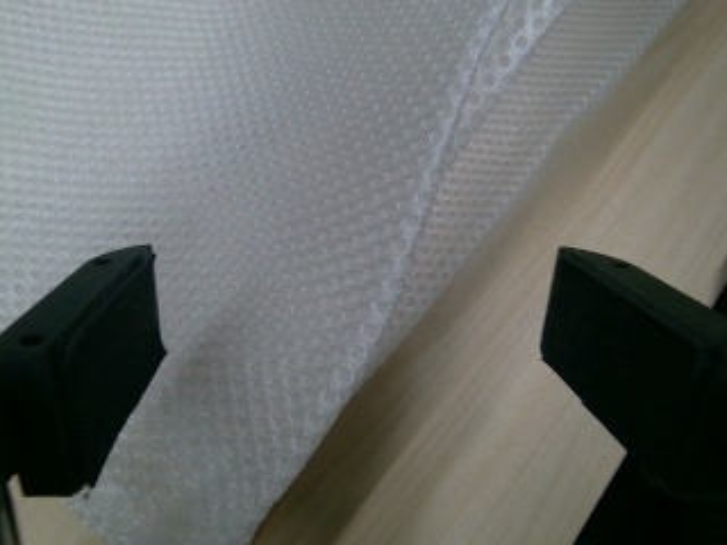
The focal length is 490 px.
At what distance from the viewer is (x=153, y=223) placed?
141 millimetres

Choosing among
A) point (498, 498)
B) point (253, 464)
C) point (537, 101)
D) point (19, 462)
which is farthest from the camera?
point (537, 101)

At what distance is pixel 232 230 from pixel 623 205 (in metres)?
0.129

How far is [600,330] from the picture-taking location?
0.089 metres

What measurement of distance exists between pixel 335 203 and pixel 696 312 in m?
0.082

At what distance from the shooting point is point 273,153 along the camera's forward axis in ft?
0.492

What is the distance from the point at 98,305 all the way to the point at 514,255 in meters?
0.128

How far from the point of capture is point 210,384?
0.118m

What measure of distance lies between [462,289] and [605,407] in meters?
0.074

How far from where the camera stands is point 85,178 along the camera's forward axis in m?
0.145

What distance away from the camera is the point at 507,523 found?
0.142 m

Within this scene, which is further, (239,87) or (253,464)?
(239,87)

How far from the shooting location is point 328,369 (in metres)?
0.115

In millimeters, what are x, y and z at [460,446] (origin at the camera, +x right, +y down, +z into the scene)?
(28, 51, 146)

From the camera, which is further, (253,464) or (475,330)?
(475,330)

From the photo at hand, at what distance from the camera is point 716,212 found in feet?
0.578

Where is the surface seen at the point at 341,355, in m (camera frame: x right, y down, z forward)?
(-0.005, 0.019, 0.115)

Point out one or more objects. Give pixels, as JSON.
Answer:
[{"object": "mesh cloth", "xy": [178, 146]}]
